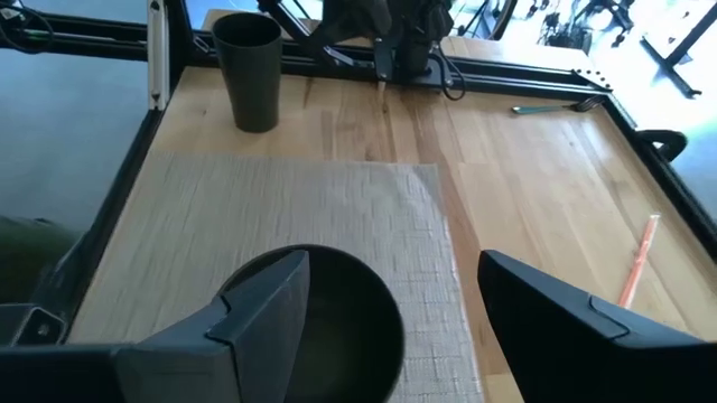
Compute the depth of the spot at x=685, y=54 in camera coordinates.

Depth: 280.9 centimetres.

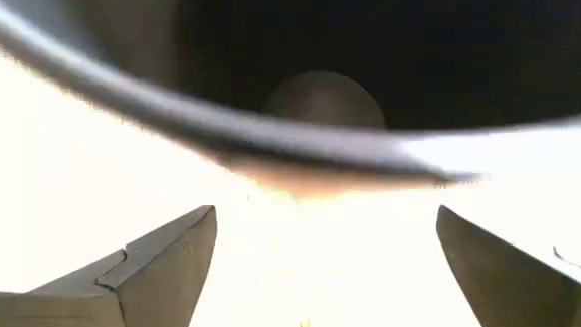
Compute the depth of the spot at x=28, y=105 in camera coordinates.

Depth: 16.2 centimetres.

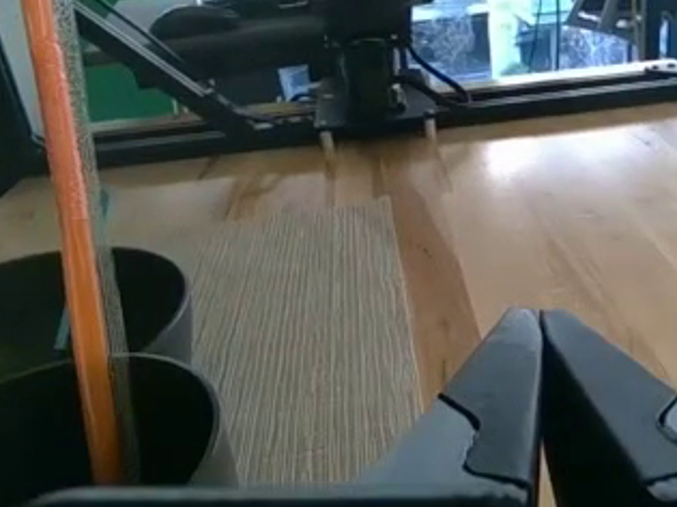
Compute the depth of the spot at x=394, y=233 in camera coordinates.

Depth: 53.2 centimetres.

